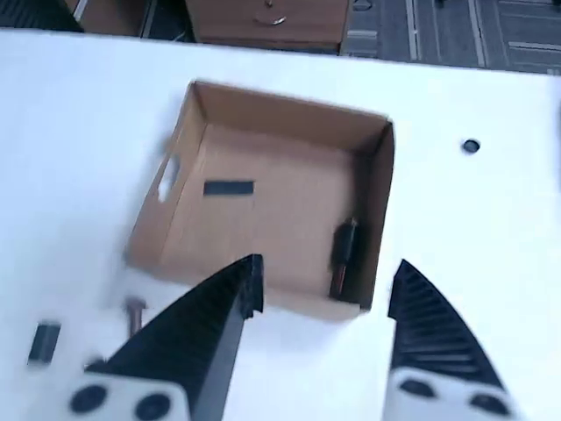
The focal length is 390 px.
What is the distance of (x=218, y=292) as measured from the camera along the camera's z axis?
0.115 metres

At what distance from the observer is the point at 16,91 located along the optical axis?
0.449 meters

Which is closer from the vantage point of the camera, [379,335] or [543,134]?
[379,335]

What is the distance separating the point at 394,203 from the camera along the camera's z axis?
1.352 feet

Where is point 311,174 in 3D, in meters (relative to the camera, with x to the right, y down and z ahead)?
(0.025, -0.038, 0.415)

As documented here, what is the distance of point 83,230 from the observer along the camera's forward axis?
0.386 metres

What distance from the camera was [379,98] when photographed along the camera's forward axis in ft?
1.526

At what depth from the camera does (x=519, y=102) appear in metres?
0.473

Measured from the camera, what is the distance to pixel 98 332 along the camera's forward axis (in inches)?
13.68

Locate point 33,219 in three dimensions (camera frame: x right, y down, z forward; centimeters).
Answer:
(-24.9, 0.9, 38.8)

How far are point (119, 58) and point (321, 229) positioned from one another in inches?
12.53

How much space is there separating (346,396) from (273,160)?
0.236 metres

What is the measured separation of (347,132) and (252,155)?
0.340ft

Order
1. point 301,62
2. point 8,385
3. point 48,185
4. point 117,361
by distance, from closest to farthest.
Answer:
point 117,361
point 8,385
point 48,185
point 301,62

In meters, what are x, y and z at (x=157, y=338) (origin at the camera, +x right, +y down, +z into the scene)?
(-0.031, 0.030, 0.095)

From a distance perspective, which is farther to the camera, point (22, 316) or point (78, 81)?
point (78, 81)

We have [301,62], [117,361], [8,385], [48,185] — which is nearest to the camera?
[117,361]

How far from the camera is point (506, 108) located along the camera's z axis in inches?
18.44

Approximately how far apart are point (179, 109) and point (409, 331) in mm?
409

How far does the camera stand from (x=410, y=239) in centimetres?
39.7

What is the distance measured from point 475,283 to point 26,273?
1.389ft

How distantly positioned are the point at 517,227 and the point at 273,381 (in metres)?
0.288

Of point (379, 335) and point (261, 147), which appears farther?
point (261, 147)
